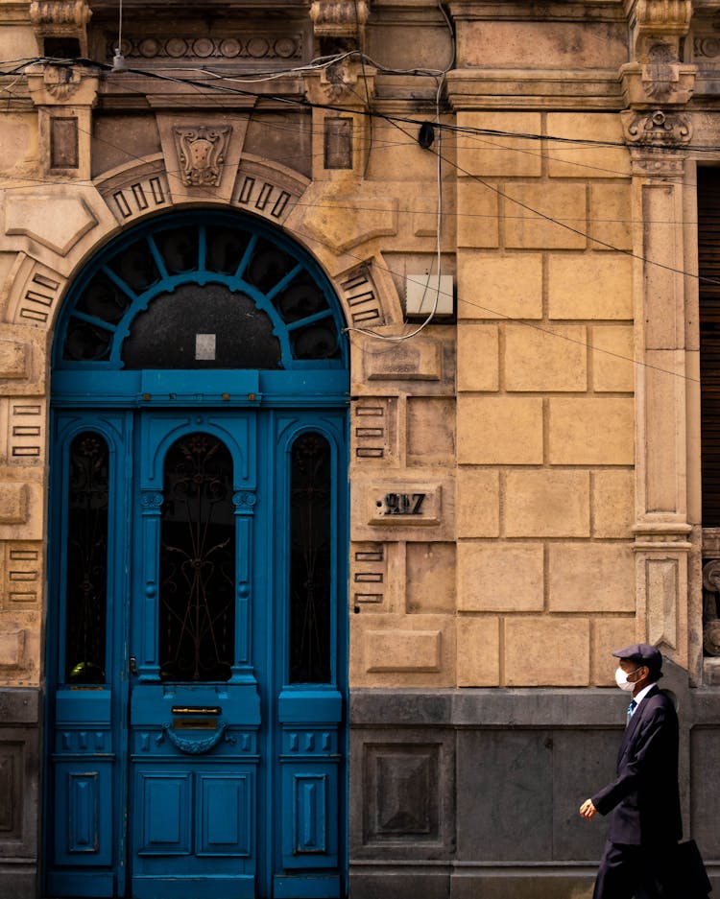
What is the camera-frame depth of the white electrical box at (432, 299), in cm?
946.9
